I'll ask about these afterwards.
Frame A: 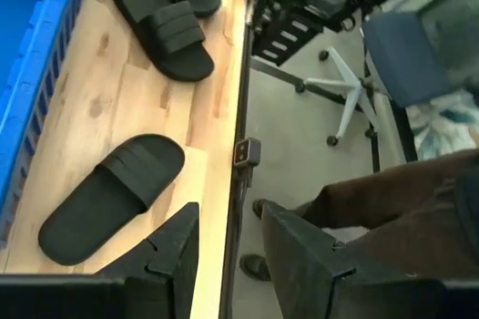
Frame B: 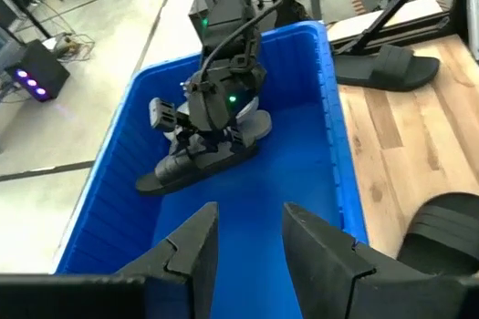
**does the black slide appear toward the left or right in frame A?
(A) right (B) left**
B

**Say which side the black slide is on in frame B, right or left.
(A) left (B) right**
B

